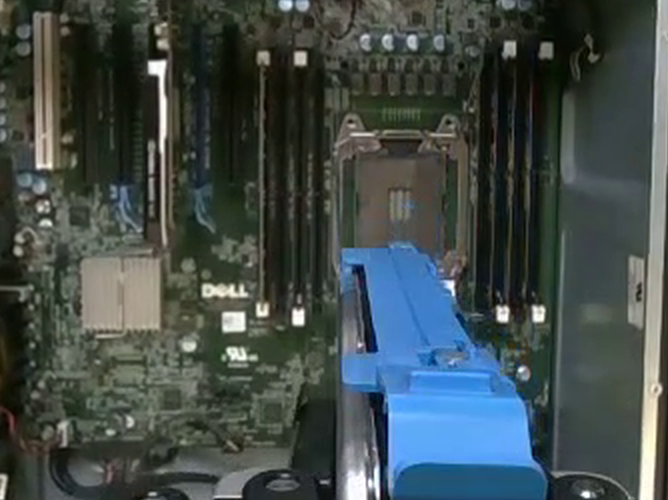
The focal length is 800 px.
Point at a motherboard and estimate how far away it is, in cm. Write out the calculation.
Position in the image: (223, 119)
Opposite edges: (1, 210), (555, 161)
Size in the image = √((555 − 1)² + (210 − 161)²) = 556 px
Real size ≈ 32.1 cm
Depth = focal length × real size ÷ size in the image = 800 × 32.1 ÷ 556 = 46.2 cm
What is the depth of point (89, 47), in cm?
45.0
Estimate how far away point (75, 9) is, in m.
0.449
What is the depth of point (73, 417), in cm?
46.9
